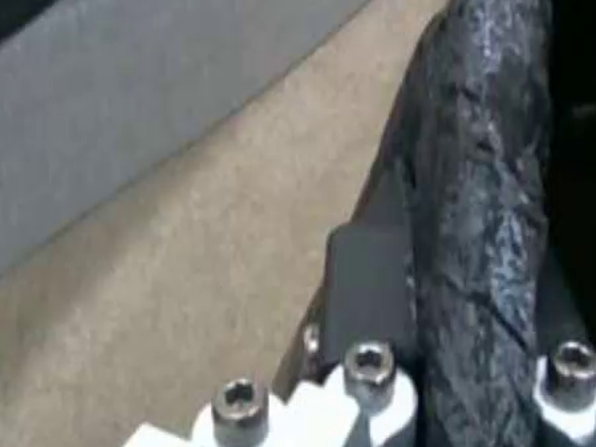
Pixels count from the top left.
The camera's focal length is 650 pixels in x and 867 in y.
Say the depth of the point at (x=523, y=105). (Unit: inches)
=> 4 in
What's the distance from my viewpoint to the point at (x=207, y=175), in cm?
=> 68 cm
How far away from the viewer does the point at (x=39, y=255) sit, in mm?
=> 615 mm
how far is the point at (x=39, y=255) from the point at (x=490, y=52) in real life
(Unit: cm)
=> 57 cm
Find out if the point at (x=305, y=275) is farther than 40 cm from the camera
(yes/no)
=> Yes
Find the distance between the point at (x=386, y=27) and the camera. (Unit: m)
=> 0.84 m
